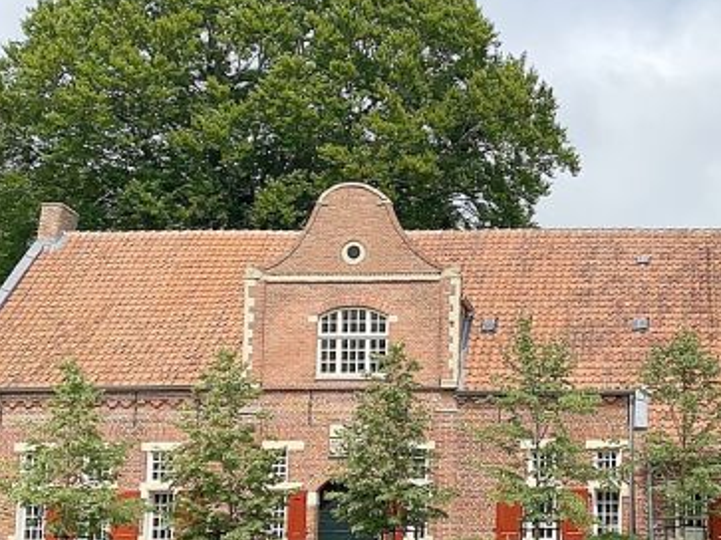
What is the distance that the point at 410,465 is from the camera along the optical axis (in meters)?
21.1

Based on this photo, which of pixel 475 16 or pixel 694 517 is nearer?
pixel 694 517

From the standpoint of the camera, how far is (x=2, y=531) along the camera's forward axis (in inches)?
1022

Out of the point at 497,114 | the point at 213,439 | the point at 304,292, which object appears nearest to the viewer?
the point at 213,439

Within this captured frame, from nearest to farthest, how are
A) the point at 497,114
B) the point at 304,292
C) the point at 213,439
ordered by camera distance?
the point at 213,439 < the point at 304,292 < the point at 497,114

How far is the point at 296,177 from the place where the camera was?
34958 mm

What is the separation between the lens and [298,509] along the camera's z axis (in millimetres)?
24563

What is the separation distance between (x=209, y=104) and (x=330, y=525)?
15034 mm

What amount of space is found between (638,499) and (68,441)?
34.6 ft

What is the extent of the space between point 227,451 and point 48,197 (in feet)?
57.9

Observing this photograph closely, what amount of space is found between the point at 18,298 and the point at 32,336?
5.32 feet

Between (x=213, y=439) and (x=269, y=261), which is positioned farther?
(x=269, y=261)

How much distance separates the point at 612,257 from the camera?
1094 inches

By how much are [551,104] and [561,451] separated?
1907 cm

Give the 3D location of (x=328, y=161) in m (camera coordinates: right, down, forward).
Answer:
(-0.80, -2.95, 35.01)

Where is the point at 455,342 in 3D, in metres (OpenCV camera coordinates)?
(1.90, 1.43, 24.66)

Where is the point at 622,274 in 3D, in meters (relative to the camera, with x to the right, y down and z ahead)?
(5.81, 0.09, 27.19)

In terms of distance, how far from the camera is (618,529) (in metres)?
23.5

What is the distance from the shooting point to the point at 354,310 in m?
25.5

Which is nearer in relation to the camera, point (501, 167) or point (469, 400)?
point (469, 400)

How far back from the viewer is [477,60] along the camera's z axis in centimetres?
3664

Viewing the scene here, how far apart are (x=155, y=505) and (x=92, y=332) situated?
14.4ft

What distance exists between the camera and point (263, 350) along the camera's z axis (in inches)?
1005
